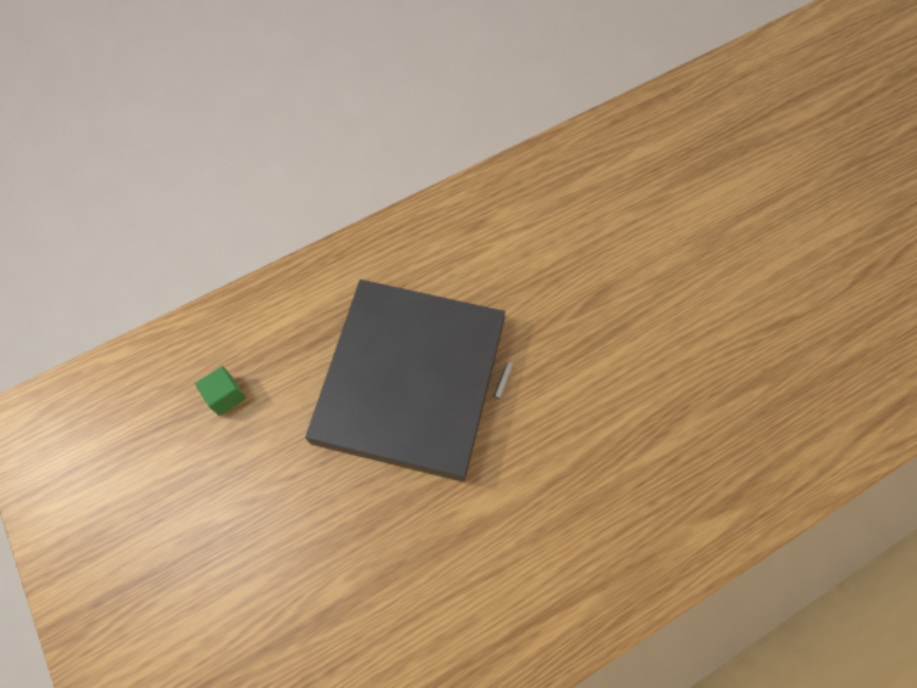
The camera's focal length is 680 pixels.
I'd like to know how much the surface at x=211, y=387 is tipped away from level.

0°

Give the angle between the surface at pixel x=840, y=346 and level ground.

0°

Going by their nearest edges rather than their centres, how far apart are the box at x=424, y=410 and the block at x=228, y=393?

7.6 cm

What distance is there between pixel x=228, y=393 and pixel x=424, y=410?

18.6 cm

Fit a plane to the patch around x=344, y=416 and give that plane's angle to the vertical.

90°

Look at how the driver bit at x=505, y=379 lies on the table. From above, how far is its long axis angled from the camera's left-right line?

69°

